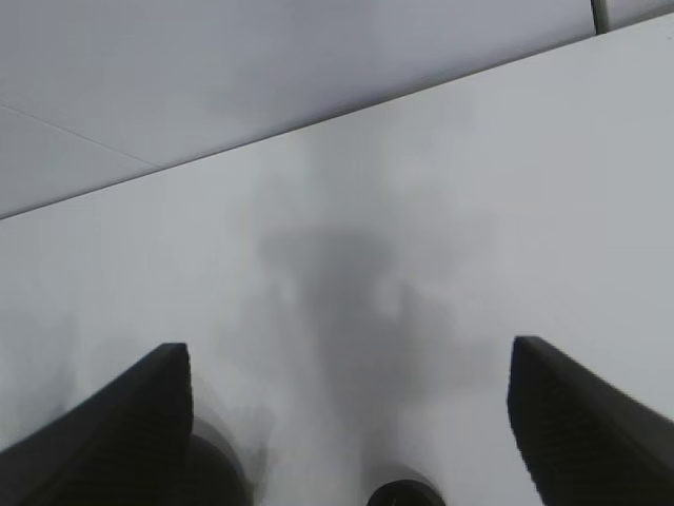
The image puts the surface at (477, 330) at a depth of 35.9 cm.
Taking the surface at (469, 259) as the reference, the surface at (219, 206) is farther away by 13.4 cm.
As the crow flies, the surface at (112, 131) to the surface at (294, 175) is 17.8 cm.
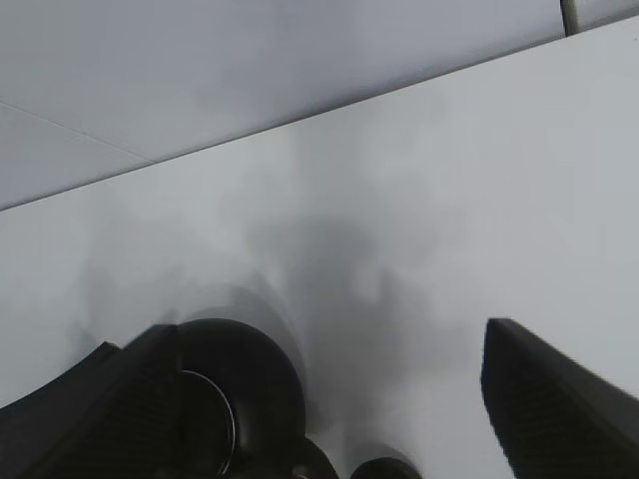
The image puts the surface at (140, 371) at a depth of 9.1 cm.
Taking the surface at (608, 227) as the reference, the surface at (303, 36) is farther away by 6.0 cm.
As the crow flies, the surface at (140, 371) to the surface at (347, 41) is 35.5 cm.
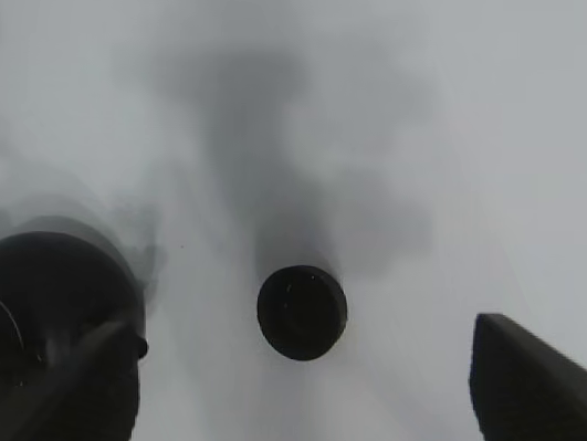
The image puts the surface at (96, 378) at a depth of 9.9 cm.
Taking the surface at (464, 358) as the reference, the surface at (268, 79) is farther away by 4.8 cm.
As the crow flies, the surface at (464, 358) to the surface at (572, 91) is 15.3 cm.
